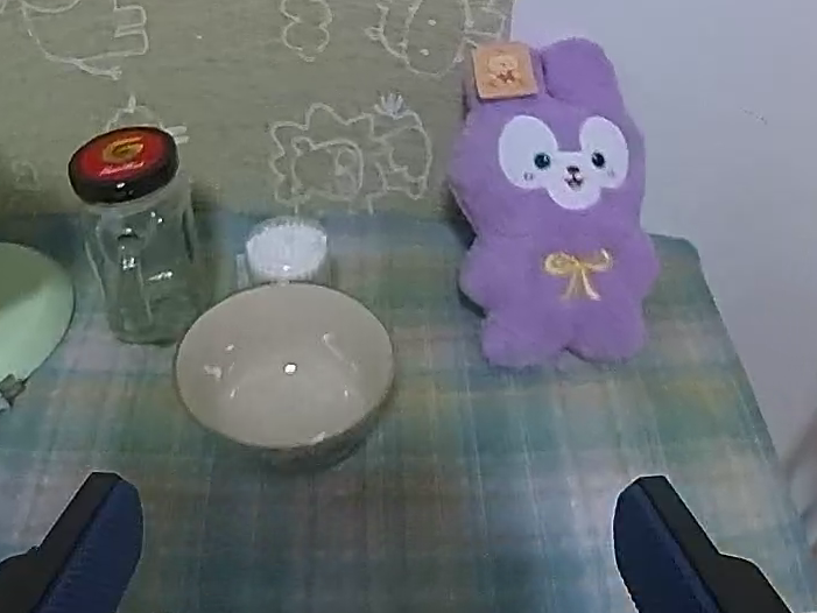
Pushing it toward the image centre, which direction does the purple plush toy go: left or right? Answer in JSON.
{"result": "left"}
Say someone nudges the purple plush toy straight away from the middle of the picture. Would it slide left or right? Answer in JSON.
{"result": "right"}
